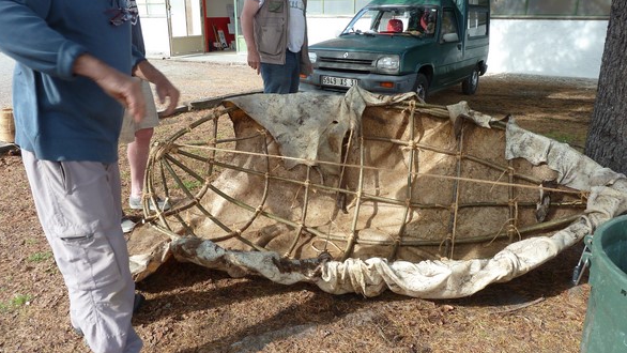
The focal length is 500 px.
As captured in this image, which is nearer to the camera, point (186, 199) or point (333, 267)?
point (333, 267)

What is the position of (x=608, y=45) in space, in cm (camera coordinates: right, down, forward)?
(178, -79, 307)

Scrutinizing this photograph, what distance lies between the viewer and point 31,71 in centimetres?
157

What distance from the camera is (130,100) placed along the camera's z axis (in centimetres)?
144

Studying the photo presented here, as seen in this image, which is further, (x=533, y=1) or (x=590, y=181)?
(x=533, y=1)

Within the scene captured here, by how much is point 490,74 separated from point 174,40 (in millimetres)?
9201

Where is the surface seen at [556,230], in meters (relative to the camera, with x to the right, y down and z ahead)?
(1.34, 0.30, 2.79)

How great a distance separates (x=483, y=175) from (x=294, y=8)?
2101 mm

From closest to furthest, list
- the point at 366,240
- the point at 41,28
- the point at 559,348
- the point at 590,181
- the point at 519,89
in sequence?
the point at 41,28, the point at 559,348, the point at 590,181, the point at 366,240, the point at 519,89

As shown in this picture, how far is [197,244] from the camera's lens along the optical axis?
2425 millimetres

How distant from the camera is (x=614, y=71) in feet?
9.88

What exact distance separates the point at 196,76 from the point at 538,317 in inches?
396

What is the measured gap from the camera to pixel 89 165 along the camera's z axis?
5.57ft

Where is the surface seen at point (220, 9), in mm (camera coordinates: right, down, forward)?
(-3188, -5762, 17220)

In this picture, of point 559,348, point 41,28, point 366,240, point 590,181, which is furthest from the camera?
point 366,240

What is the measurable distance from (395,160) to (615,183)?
1411mm

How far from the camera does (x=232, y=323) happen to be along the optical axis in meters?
2.43

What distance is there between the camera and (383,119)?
3.53 metres

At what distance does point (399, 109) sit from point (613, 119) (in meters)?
1.27

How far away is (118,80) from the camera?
4.72 ft

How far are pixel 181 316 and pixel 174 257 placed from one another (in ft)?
0.96

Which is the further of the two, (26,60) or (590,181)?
(590,181)

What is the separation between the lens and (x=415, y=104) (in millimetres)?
3262
